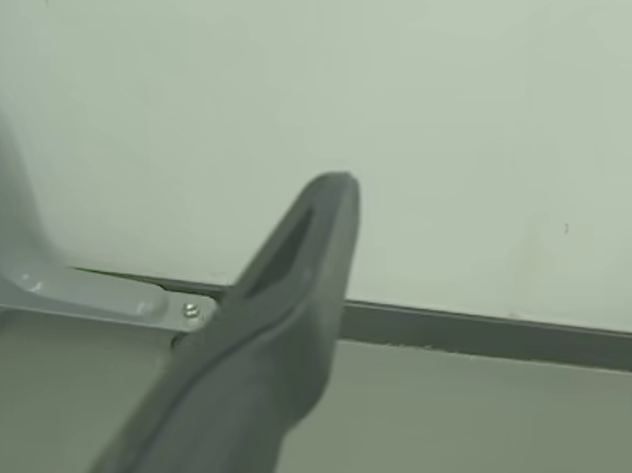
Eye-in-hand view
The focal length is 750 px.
Distance of point 513,137 from camera < 110 cm? Answer yes or no.
=> yes
How much distance lies between point 151,274 and point 151,242, point to point? A rough figure will do.
=> 4 cm
Length of the straight line joining point 351,126 and point 587,323? A rough figure will do.
=> 31 cm
Let me check the distance from point 513,137 to point 54,429. A rough figure will do.
=> 46 cm
